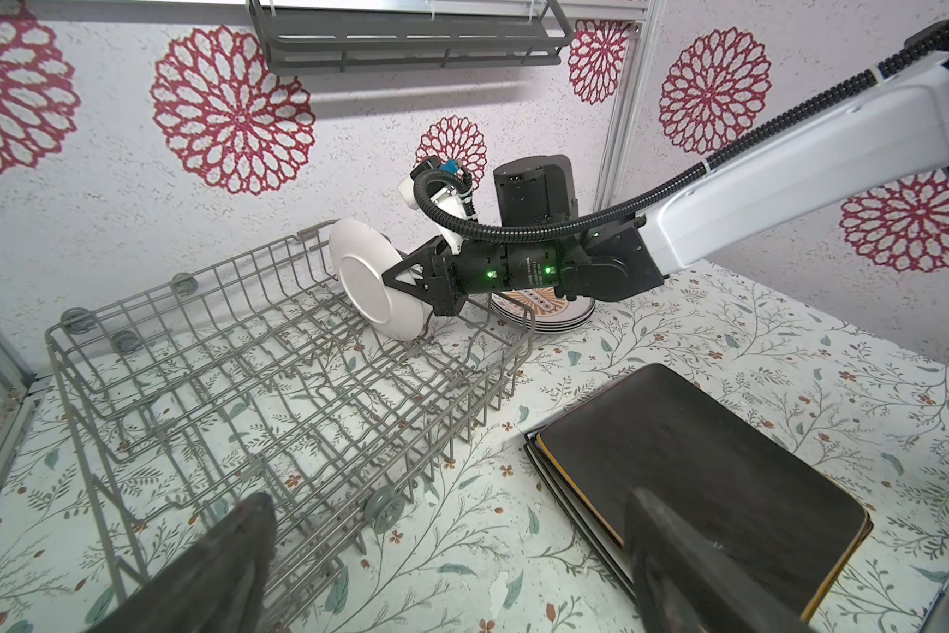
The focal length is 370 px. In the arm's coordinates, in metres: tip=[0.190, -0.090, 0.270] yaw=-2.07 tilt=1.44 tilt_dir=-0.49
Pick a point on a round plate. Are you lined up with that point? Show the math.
Round plate: at (367, 284)
Spot straight below the gripper: below the image
Offset right in the image: about -0.109 m
Offset up in the image: about 0.352 m
Image right, in the arm's axes = (cos(yaw), sin(yaw)) = (cos(-2.07), sin(-2.07)) = (-0.479, -0.878)
Image up, in the arm's axes = (-sin(yaw), cos(yaw)) = (0.878, -0.479)
Move = offset right * image right + offset up * image up = -0.109 * (-0.479, -0.878) + 0.352 * (0.878, -0.479) = (0.361, -0.073) m
Target = tip + move = (0.190, -0.090) + (0.361, -0.073) = (0.551, -0.163) m
Distance to move = sqrt(0.361^2 + (-0.073)^2) = 0.368 m
Lined up (within 0.02 m)? 0.368 >= 0.02, so no
